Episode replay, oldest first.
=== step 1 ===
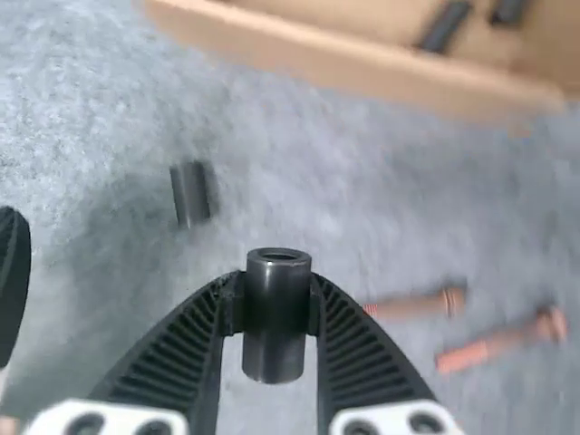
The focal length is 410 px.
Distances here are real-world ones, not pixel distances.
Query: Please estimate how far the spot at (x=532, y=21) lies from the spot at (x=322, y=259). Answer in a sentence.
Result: The distance is about 16.8 cm.
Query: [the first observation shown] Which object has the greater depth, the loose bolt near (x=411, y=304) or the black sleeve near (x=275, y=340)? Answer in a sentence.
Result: The loose bolt sits farther back.
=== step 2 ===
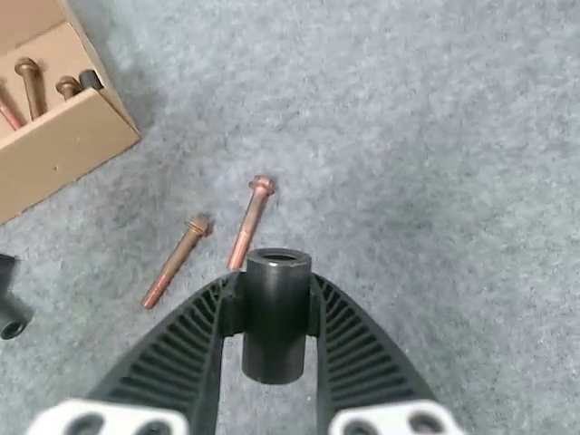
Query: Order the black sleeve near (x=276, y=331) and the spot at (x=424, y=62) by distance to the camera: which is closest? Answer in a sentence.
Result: The black sleeve near (x=276, y=331) is closer to the camera.
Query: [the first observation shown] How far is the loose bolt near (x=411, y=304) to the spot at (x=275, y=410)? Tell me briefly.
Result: Around 10.7 cm.
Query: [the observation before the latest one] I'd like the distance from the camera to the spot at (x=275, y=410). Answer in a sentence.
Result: I'd say 25.1 cm.
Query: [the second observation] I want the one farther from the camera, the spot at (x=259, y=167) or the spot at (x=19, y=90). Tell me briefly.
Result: Farther: the spot at (x=19, y=90)
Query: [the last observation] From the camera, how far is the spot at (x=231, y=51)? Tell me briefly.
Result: About 37.7 cm from the camera.
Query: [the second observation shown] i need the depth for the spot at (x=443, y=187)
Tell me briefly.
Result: Close to 30.7 cm.
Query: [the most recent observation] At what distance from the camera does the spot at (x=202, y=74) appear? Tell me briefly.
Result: Close to 37.2 cm.
